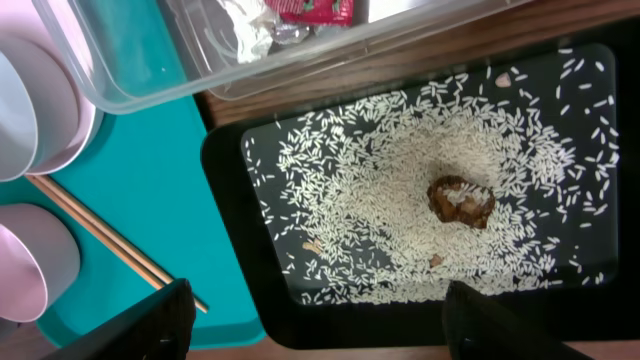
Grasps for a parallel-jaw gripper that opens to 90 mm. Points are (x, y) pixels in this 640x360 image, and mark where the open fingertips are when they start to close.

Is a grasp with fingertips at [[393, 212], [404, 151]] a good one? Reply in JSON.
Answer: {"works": false, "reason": "misses"}

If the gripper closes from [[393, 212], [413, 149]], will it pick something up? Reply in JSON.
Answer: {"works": false, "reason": "misses"}

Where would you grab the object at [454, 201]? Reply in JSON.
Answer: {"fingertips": [[447, 225], [469, 161]]}

